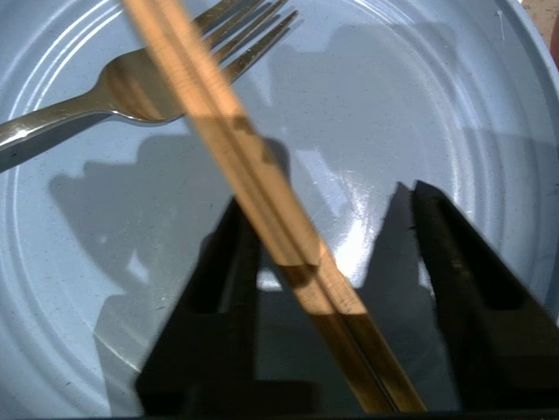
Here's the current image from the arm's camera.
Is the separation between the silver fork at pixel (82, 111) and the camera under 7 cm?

no

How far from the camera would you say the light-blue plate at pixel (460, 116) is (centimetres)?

12.8 cm

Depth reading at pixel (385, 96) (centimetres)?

13.3 cm

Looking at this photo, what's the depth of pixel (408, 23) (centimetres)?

12.9 cm

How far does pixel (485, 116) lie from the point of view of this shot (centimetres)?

12.4 cm

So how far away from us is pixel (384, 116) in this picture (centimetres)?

13.2 cm

